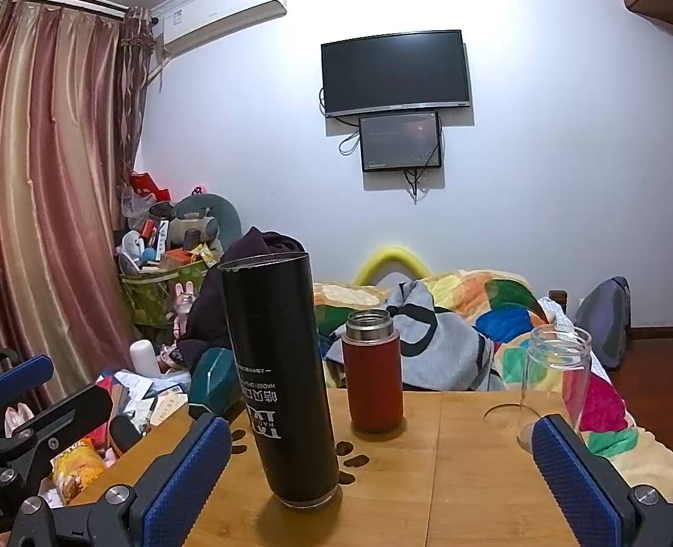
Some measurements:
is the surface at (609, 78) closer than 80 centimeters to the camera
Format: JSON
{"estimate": false}

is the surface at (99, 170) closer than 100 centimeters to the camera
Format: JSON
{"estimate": false}

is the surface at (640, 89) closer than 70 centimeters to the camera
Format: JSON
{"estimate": false}

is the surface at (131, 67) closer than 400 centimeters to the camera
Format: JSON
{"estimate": true}

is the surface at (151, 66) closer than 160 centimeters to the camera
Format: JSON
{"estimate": false}

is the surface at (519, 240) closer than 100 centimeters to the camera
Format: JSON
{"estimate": false}

